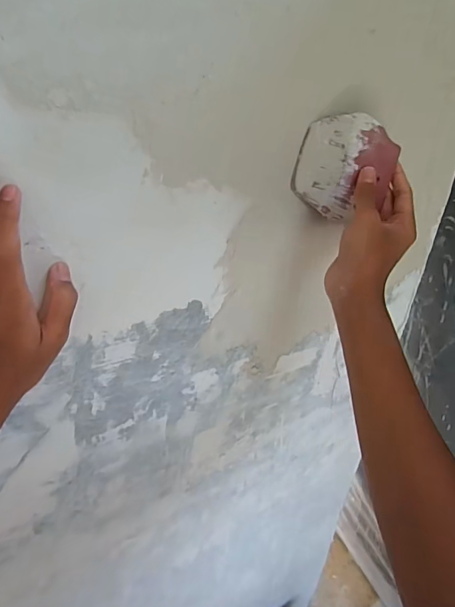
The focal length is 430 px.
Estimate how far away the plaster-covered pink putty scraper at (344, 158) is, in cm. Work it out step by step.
Opposite edges: (294, 165), (397, 165)
Real size ≈ 9.9 cm
Apparent size = 397 - 294 = 103 px
Depth = focal length × real size / apparent size = 430 × 9.9 / 103 = 41.3 cm
